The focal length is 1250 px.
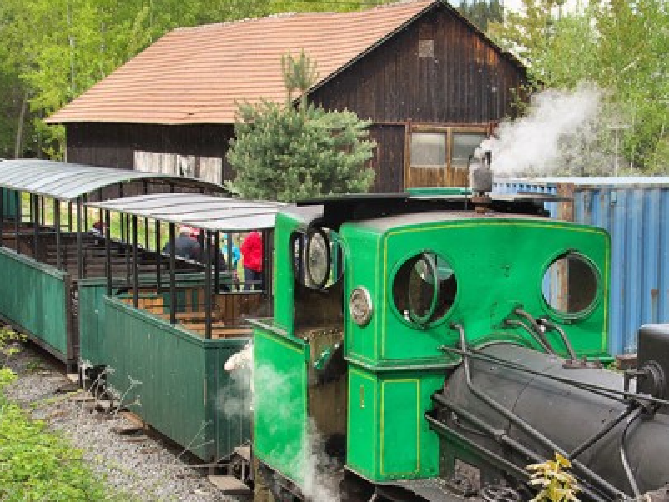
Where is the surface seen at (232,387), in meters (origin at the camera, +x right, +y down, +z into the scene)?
(-0.89, 1.20, 10.94)

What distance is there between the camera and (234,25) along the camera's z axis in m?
34.3

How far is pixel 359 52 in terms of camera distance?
27.1m

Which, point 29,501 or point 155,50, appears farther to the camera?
point 155,50

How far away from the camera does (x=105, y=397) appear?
14.3 m

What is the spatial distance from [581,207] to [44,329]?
23.1 feet

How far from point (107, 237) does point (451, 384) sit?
23.2ft

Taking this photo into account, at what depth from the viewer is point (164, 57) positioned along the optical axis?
3487 cm

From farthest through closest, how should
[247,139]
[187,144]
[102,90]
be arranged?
[102,90], [187,144], [247,139]

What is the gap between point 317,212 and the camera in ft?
28.2

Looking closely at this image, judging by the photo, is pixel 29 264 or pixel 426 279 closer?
pixel 426 279

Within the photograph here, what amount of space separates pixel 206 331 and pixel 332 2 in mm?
39992

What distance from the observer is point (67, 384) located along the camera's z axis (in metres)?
15.3

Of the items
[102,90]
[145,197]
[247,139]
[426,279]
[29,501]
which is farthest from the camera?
[102,90]

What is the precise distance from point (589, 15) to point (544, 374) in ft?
74.2

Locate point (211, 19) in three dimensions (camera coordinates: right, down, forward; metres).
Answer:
(-4.43, -8.34, 46.84)

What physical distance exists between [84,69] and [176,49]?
663 centimetres

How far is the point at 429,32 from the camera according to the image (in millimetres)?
28159

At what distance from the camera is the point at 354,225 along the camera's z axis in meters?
7.97

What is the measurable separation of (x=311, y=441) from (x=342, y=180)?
13.8 metres

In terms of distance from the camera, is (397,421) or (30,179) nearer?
(397,421)

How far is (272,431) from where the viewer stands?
368 inches

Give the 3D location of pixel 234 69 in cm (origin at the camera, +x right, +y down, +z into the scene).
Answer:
(-234, -426, 3038)
